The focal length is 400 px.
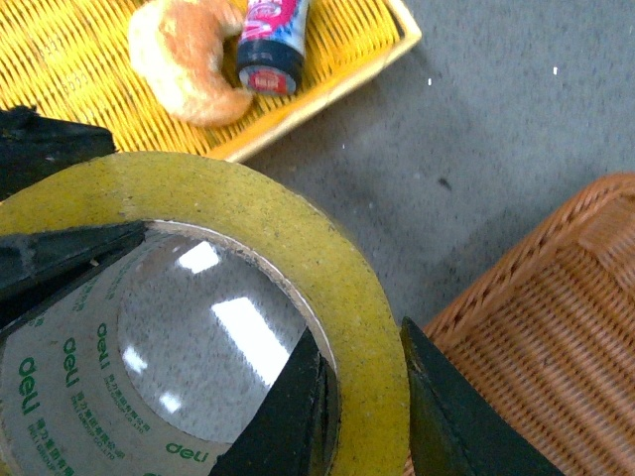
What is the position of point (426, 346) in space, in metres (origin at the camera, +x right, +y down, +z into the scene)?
(0.024, 0.023, 0.087)

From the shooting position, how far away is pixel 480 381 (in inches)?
11.31

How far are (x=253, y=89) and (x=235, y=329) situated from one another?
178 millimetres

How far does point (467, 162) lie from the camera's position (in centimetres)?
31.0

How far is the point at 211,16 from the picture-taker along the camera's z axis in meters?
0.276

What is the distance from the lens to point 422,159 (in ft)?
1.021

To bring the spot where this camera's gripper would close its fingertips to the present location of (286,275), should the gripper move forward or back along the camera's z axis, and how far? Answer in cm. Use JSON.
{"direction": "back", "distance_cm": 1.8}

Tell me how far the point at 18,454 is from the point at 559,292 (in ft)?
1.049

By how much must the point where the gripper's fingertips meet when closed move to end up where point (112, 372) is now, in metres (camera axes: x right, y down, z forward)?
(-0.074, 0.019, 0.026)

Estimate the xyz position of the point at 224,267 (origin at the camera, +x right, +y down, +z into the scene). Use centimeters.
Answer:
(-7.1, 1.9, 30.2)

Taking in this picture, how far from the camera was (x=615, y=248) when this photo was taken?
0.276m

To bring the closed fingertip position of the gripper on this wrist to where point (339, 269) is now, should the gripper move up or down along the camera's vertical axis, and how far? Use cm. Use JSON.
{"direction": "up", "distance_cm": 1.7}

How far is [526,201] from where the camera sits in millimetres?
307

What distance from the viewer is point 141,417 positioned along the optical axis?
0.127 m

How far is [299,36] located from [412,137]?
11.4cm

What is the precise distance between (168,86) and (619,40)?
35.5cm

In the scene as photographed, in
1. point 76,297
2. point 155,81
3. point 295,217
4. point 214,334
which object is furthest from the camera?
point 214,334

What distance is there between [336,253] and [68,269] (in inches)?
2.26

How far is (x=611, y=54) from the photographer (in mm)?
317

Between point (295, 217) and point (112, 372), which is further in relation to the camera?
point (112, 372)

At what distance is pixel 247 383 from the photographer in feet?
0.958

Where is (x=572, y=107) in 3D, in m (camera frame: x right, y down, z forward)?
(0.204, -0.108, 0.313)

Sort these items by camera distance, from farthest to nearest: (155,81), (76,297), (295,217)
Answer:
(155,81)
(76,297)
(295,217)

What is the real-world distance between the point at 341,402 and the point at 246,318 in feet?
0.737

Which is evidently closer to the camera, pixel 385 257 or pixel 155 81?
pixel 155 81

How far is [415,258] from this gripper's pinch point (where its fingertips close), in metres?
0.215

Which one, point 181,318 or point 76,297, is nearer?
point 76,297
